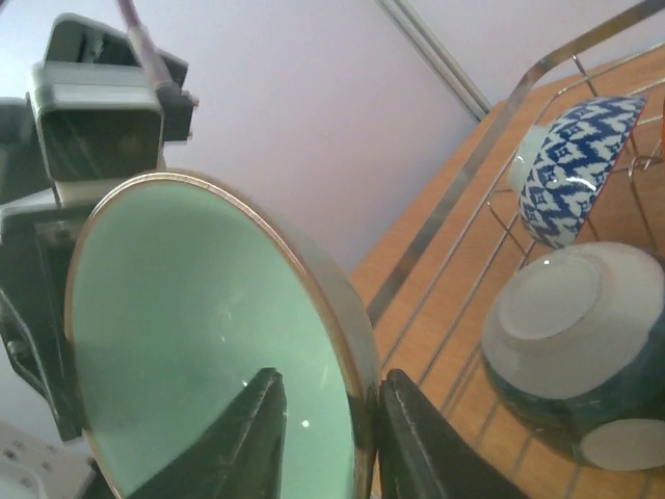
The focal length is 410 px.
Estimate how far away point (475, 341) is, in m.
0.35
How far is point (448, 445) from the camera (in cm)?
6.0
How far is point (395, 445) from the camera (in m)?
0.07
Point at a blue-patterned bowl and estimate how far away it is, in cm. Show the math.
Pixel: (564, 161)
Edges: (527, 230), (597, 98)
Size in pixels = sqrt((597 - 527)**2 + (230 - 98)**2) = 149 px
Physical size ~ 9.2 cm
Depth = focal length * physical size / size in pixels = 410 * 9.2 / 149 = 25.3 cm
